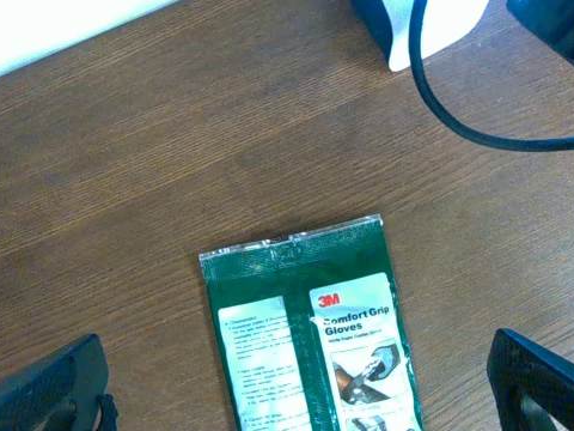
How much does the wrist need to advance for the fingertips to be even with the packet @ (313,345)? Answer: Roughly 14.3 cm
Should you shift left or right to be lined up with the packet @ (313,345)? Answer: Right
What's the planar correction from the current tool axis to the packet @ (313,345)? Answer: 1.0 cm right, 13.8 cm down
